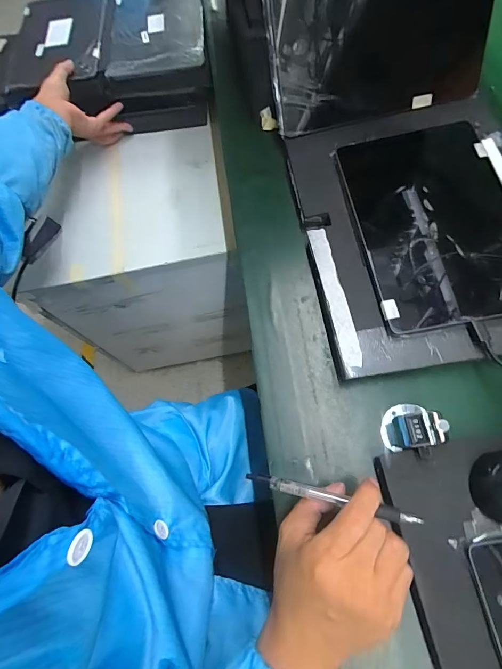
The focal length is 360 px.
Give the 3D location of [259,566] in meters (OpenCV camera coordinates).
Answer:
(0.011, 0.323, 0.494)

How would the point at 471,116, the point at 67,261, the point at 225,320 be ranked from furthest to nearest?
the point at 225,320 → the point at 67,261 → the point at 471,116

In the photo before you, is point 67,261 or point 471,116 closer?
point 471,116

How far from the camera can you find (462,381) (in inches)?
14.94

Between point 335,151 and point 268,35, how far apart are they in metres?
0.143

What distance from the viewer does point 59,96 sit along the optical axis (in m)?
0.534

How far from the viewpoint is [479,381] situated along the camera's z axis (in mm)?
373

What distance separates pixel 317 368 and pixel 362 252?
14.1 cm

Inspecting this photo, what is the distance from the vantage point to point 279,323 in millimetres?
418

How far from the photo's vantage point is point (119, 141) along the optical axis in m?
0.640

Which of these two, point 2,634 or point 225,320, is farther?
point 225,320

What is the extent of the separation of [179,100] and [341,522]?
675 mm

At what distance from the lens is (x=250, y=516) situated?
0.526 m

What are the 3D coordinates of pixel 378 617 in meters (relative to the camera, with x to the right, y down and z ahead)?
(0.092, 0.203, 0.255)

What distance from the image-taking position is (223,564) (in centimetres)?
47.8

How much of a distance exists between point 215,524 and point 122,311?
0.432m

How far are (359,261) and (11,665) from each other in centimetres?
42.2

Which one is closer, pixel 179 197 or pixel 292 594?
pixel 292 594

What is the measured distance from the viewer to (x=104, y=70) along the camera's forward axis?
54.7 cm

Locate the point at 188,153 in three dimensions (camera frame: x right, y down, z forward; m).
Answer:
(-0.114, -0.328, 0.646)

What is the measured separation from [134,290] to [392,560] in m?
0.557

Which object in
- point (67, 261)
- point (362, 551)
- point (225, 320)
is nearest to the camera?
point (362, 551)

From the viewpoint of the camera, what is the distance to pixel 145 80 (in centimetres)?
57.7
